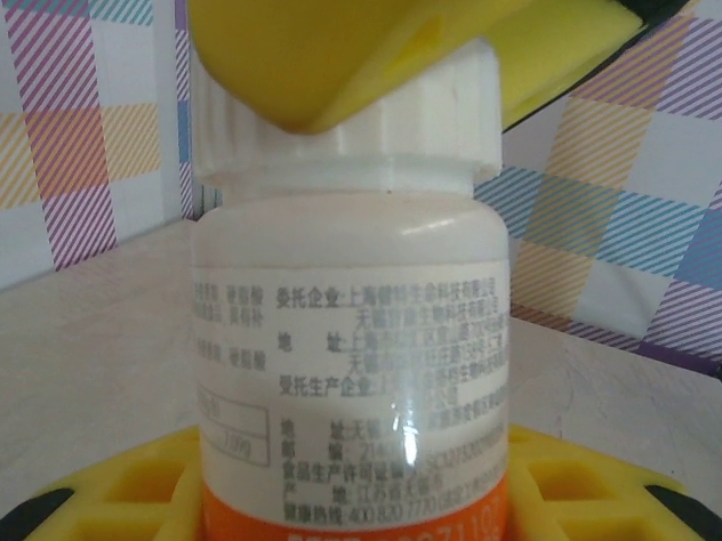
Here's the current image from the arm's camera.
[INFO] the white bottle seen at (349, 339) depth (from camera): 4.8cm
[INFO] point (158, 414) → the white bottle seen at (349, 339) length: 33.5cm
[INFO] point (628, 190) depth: 51.5cm
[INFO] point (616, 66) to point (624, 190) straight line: 13.4cm
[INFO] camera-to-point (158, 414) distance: 33.0cm
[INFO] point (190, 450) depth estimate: 7.2cm
